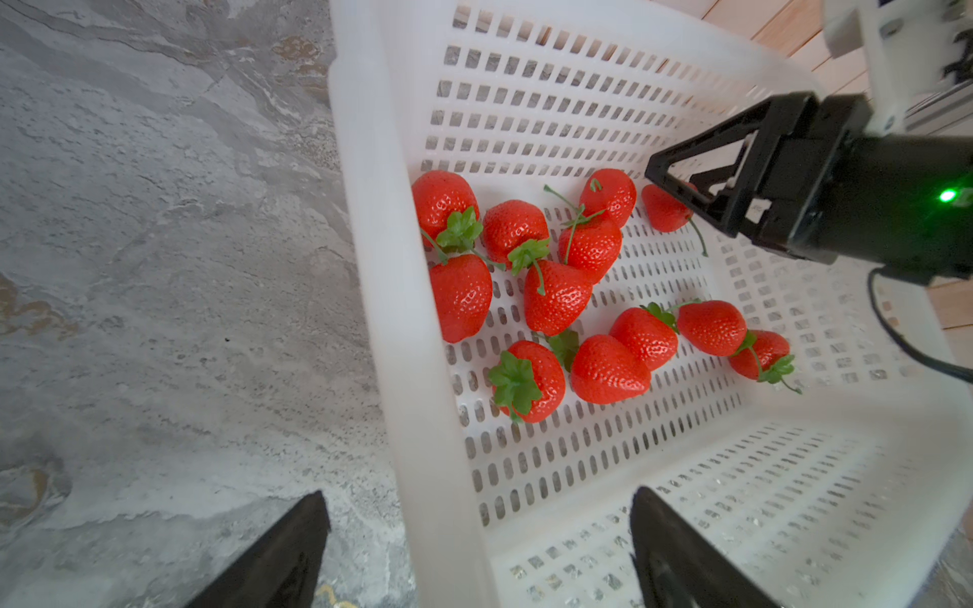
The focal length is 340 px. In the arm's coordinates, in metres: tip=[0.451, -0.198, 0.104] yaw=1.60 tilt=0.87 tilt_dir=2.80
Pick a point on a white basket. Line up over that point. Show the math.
White basket: at (518, 96)
Where the gripper would land: (409, 473)
Error right in the image ≈ 0.027 m
Error up in the image ≈ 0.166 m
Image right, in the arm's axes = (cos(yaw), sin(yaw)) = (cos(1.60), sin(1.60)) = (-0.029, 1.000)
Image up, in the arm's axes = (-sin(yaw), cos(yaw)) = (-1.000, -0.029)
Move = error right × image right + error up × image up = 0.027 × (-0.029, 1.000) + 0.166 × (-1.000, -0.029) = (-0.167, 0.022) m
Goal = tip + move = (0.451, -0.198) + (-0.167, 0.022) = (0.284, -0.176) m
Distance to move = √((-0.167)² + 0.022²) = 0.168 m
Lined up before the move (within 0.02 m)? 0.168 ≥ 0.02, so no
